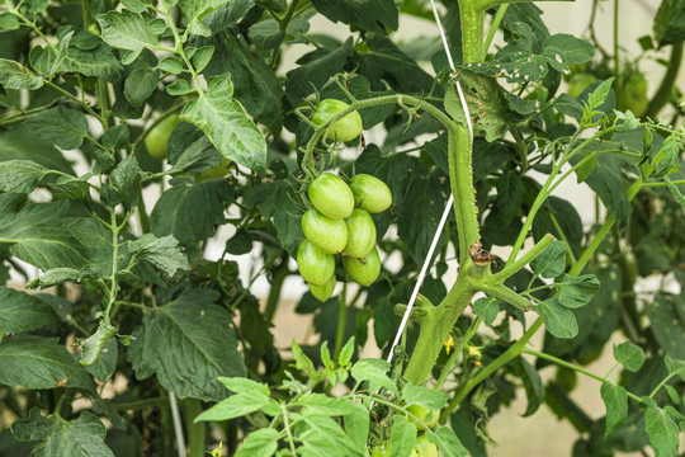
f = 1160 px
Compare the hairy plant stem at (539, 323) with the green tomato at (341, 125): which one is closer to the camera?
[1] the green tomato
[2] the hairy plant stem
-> [1] the green tomato
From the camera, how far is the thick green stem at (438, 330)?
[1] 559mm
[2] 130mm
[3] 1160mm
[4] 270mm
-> [3] 1160mm
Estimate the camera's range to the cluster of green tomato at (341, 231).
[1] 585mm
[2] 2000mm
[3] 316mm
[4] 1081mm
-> [4] 1081mm
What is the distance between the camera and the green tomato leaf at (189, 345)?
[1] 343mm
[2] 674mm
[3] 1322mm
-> [3] 1322mm
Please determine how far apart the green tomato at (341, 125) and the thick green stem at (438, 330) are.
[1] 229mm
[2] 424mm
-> [1] 229mm
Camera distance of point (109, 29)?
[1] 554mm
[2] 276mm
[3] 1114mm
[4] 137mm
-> [3] 1114mm
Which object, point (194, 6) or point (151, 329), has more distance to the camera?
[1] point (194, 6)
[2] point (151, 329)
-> [2] point (151, 329)
